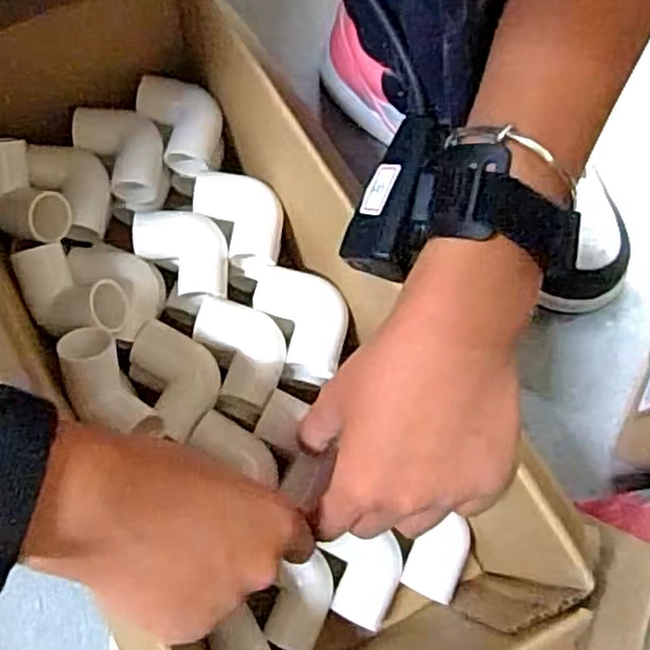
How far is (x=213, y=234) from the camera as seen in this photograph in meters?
0.412

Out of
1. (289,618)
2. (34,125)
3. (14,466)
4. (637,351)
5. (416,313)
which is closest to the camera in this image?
(14,466)

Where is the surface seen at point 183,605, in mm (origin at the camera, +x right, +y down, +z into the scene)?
(-54, 106, 262)

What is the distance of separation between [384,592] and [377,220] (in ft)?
0.688

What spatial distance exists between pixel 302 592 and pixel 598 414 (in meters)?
0.223

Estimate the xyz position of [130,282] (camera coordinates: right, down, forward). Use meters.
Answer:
(-0.112, -0.024, 0.392)

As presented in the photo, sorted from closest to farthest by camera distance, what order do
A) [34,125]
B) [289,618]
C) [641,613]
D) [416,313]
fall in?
[416,313] → [641,613] → [289,618] → [34,125]

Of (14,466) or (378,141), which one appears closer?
(14,466)

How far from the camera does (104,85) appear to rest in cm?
42.0

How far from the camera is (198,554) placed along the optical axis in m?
0.263

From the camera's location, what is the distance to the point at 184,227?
1.346 feet

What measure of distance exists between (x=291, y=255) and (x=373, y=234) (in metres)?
0.142

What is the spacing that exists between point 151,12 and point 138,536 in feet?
0.979

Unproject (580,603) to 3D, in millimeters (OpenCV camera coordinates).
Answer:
(106, 116, 304)

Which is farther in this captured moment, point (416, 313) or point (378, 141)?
point (378, 141)

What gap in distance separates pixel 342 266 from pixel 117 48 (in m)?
0.187

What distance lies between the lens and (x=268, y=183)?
423 millimetres

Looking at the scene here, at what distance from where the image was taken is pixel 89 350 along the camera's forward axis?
34.9 cm

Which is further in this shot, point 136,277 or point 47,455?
point 136,277

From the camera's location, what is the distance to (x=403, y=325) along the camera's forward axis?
28.7cm

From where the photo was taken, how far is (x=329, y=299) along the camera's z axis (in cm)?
40.3

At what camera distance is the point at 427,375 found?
0.286 meters

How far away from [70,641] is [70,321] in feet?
0.615
